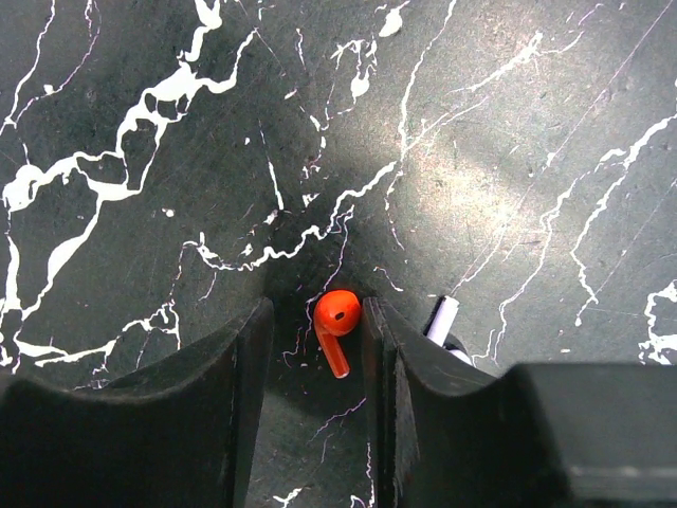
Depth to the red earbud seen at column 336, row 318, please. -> 148 mm
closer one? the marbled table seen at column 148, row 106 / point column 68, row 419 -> point column 68, row 419
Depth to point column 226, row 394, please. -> 83 mm
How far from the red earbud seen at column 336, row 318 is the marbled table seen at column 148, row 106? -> 101 mm
